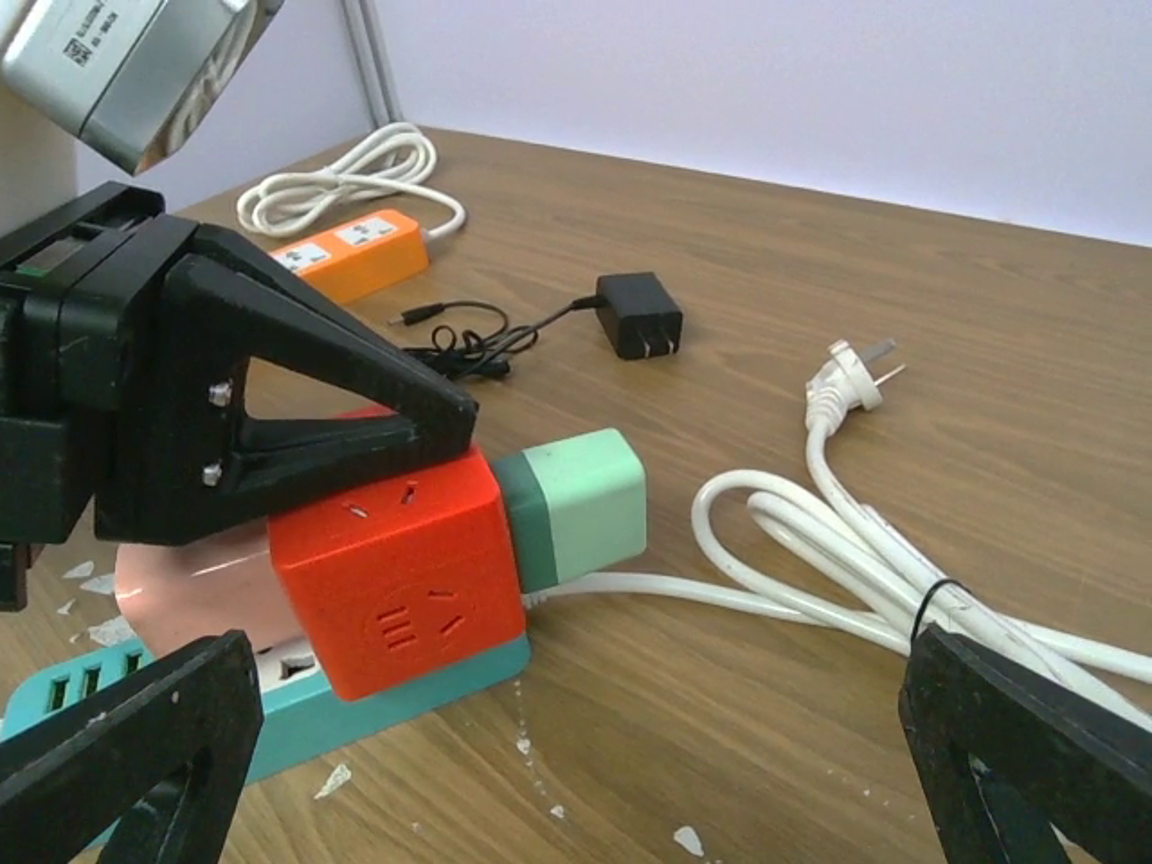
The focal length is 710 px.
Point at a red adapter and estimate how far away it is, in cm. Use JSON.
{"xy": [398, 566], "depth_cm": 18.0}
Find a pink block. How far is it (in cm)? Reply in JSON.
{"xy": [209, 585], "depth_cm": 19.2}
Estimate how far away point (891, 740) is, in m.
0.213
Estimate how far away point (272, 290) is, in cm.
15.9
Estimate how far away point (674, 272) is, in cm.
45.0
